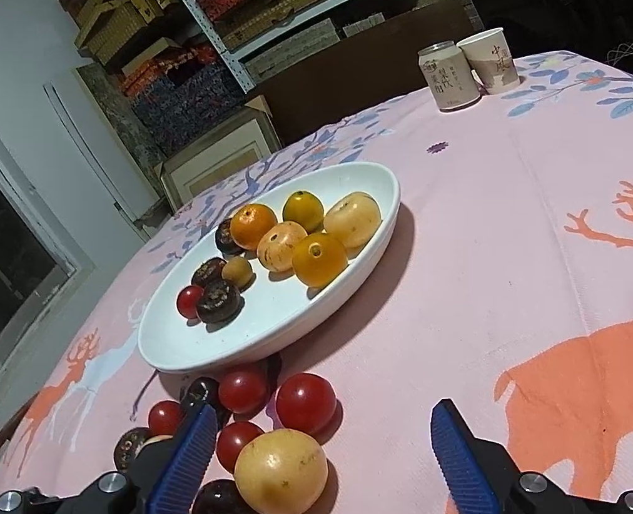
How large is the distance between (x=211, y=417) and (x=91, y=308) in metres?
1.545

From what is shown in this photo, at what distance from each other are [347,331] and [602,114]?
12.44 inches

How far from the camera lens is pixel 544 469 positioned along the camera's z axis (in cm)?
10.7

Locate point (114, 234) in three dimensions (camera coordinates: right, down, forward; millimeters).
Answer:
(-887, -123, 1532)

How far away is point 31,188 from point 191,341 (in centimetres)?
145.7

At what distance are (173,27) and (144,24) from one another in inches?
8.90

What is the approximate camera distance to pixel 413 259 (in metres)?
0.257

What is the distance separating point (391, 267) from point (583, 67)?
1.393ft

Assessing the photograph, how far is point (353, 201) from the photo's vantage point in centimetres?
27.7

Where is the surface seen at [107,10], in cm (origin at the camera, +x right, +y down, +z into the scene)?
(-94.1, -116.2, 129.9)

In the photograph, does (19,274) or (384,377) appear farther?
(19,274)

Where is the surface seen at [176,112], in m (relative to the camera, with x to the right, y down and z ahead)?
(-0.659, -0.705, 1.665)

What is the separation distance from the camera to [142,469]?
76 millimetres

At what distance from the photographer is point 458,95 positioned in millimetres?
463

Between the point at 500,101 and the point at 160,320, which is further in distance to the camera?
the point at 500,101

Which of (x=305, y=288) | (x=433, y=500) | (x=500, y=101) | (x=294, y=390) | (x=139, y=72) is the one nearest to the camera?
(x=433, y=500)

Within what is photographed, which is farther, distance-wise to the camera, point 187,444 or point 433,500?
point 433,500

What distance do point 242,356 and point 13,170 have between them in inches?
62.88

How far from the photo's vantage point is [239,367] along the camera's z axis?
220mm

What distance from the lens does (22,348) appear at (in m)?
1.084

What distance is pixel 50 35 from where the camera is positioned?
133.6 cm

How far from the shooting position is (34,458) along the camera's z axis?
0.302 metres

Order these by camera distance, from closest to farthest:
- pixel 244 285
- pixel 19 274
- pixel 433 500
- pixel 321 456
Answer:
pixel 433 500
pixel 321 456
pixel 244 285
pixel 19 274
